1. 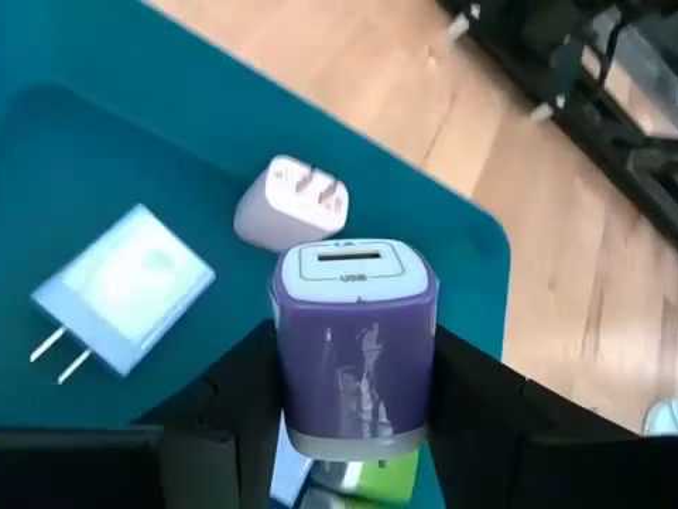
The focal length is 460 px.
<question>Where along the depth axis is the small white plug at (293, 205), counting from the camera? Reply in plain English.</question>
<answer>The camera sees the small white plug at (293, 205) at a depth of 204 mm.</answer>
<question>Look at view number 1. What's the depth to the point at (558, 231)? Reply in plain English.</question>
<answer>The point at (558, 231) appears at a camera distance of 393 mm.</answer>
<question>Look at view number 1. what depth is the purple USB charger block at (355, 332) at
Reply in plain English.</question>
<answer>The range from the camera to the purple USB charger block at (355, 332) is 79 mm.</answer>
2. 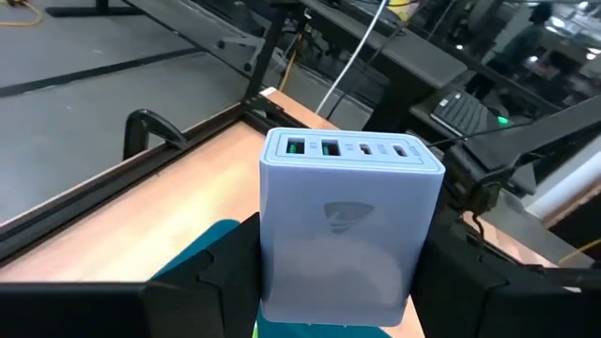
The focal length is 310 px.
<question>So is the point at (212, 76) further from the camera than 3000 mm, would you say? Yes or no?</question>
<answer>no</answer>
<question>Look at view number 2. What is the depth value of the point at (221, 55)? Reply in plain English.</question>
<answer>Judging by eye, the point at (221, 55) is 2620 mm from the camera.</answer>
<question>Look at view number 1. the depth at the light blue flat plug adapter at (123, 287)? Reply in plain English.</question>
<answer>Judging by eye, the light blue flat plug adapter at (123, 287) is 173 mm from the camera.</answer>
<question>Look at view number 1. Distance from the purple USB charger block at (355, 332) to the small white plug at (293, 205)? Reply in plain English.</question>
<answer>Measured point to point, the small white plug at (293, 205) and the purple USB charger block at (355, 332) are 132 mm apart.</answer>
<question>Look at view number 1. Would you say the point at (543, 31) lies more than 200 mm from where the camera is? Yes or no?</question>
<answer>yes</answer>
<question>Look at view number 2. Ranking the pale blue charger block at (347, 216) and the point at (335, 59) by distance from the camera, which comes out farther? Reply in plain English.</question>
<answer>Seen from the camera, of the pale blue charger block at (347, 216) and the point at (335, 59) the further one is the point at (335, 59).</answer>
